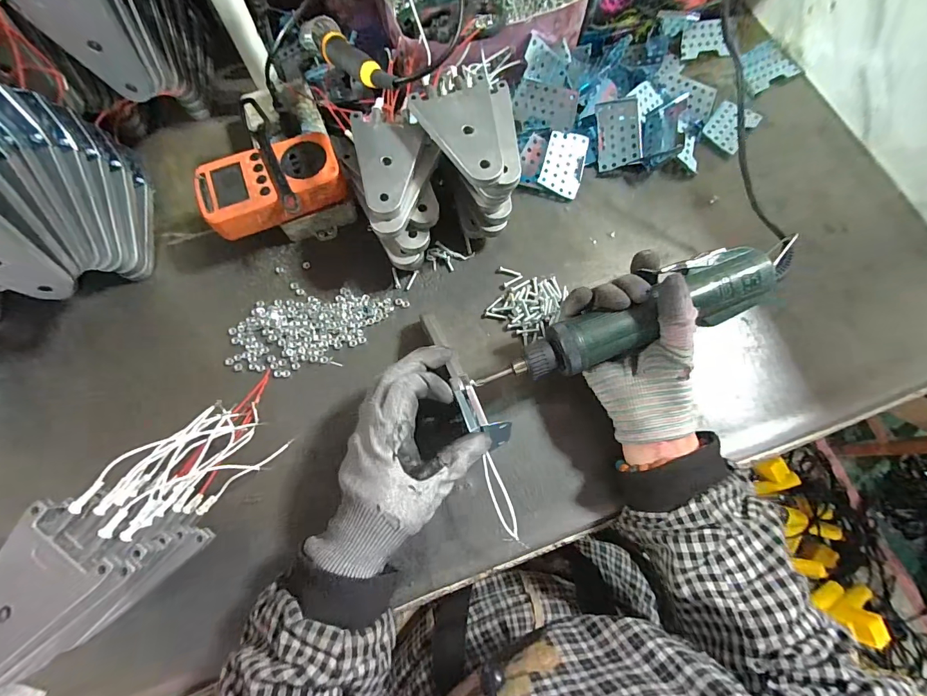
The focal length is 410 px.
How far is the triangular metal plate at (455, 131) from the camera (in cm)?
33.3
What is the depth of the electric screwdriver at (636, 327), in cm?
32.4
